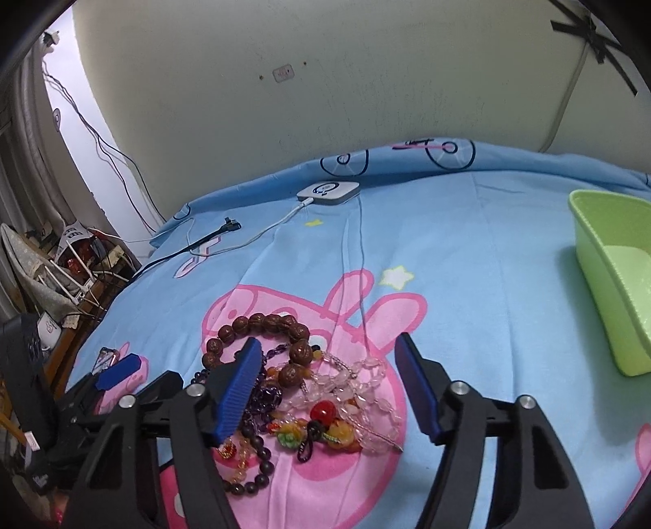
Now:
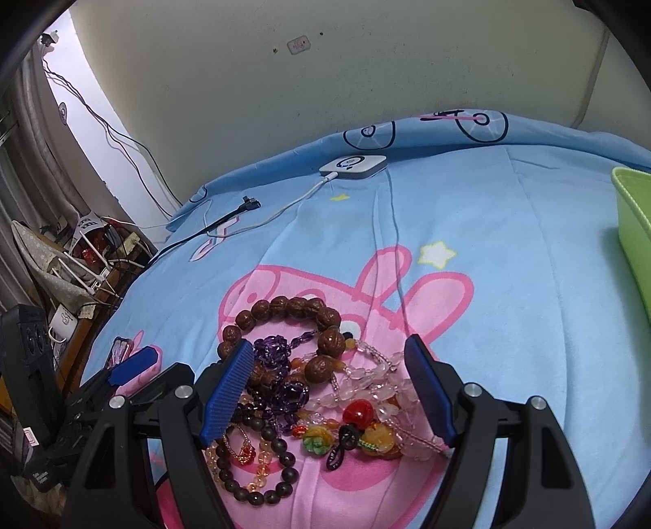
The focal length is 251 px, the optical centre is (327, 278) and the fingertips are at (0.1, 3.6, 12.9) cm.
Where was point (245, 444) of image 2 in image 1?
[228, 442]
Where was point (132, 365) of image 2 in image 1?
[119, 372]
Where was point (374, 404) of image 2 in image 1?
[337, 404]
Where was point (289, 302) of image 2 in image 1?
[265, 319]
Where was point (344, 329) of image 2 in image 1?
[313, 342]
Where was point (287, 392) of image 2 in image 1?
[263, 395]
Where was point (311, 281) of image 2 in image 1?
[285, 300]
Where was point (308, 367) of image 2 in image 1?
[281, 374]
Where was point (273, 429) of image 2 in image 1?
[251, 428]
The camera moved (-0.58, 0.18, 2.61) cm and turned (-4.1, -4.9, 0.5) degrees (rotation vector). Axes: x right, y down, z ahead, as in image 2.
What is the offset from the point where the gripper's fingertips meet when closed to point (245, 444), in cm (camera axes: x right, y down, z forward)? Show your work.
In image 1: (228, 442)
Lens distortion: too large to triangulate
Depth ≈ 12.6 cm
Right of the camera ≈ -5.1 cm
Down from the camera ≈ 10.5 cm
From the fingertips = (right, down, depth) - fingertips = (-5.1, 10.5, 12.6) - (0.1, 3.6, 12.9) = (-5.2, 6.9, -0.3) cm
Between the fingers? no
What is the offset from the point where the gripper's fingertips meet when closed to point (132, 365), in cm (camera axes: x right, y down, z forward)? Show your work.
In image 1: (119, 372)
Lens distortion: too large to triangulate
Depth ≈ 16.9 cm
Right of the camera ≈ -18.1 cm
Down from the camera ≈ 8.1 cm
From the fingertips = (right, down, depth) - fingertips = (-18.1, 8.1, 16.9) - (0.1, 3.6, 12.9) = (-18.2, 4.5, 4.0) cm
Between the fingers? no
